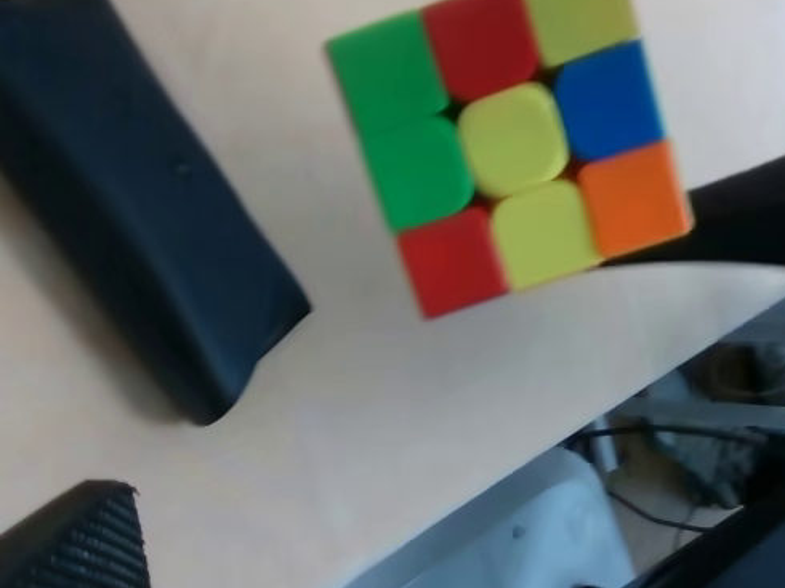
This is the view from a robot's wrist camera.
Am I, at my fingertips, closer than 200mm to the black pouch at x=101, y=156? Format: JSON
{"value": false}
